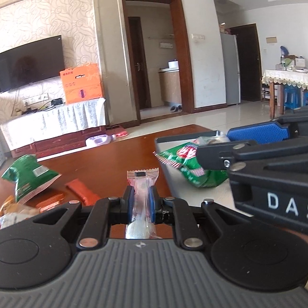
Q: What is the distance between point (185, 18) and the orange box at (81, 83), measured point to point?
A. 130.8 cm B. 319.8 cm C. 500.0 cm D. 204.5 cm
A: D
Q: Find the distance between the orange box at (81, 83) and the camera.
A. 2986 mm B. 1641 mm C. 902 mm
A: B
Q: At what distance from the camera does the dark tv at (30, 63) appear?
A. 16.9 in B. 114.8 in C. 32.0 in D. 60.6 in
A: D
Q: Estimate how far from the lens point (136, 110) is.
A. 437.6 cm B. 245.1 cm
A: B
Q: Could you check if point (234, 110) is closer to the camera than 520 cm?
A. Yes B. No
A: A
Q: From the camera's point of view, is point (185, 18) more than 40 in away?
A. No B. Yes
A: B
